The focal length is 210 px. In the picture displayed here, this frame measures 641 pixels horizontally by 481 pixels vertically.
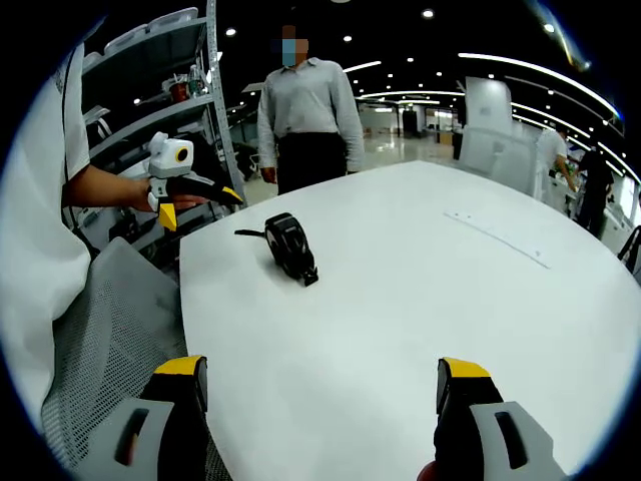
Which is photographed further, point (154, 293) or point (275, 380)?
point (154, 293)

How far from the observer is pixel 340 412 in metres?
0.157

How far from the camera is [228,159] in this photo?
3.092 feet

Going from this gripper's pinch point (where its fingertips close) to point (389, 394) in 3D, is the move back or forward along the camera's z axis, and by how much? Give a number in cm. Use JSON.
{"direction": "forward", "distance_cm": 3.8}

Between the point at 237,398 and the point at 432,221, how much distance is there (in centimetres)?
45.1

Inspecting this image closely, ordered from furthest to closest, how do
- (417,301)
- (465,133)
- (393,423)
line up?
1. (465,133)
2. (417,301)
3. (393,423)

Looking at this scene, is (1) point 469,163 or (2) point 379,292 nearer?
(2) point 379,292

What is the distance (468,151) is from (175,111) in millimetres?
1483

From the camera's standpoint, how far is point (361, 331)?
0.229m

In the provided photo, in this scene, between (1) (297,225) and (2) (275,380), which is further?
(1) (297,225)

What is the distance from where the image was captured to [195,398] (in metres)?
0.063

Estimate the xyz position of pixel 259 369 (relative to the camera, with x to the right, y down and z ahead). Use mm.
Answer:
(-69, 126, 201)

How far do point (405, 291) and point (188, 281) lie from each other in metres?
0.393

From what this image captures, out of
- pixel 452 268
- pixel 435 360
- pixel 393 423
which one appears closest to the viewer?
pixel 393 423

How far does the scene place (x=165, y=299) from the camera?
298mm

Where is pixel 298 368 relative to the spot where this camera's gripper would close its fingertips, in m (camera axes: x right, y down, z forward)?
(-0.029, 0.058, 0.074)

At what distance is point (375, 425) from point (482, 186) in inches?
30.24

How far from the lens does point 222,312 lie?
28.5 centimetres

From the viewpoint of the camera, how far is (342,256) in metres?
0.357

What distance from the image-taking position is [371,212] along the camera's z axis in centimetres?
47.5

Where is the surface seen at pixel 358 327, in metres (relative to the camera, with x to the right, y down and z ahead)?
(0.041, 0.085, 0.234)

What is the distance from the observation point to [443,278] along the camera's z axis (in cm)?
27.3

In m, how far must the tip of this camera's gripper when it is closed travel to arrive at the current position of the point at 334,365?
0.091

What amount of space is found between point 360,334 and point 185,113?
1284mm

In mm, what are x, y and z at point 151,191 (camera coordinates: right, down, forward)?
(-286, -104, 258)

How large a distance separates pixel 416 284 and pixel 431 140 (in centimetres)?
587.8

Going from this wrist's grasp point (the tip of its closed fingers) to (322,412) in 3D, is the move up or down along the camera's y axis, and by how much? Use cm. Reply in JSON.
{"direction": "down", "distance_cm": 8.6}
